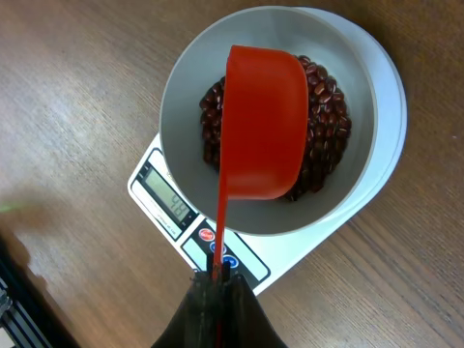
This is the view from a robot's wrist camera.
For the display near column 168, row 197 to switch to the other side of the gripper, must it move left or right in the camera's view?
Right
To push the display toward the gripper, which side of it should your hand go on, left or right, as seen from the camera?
Left
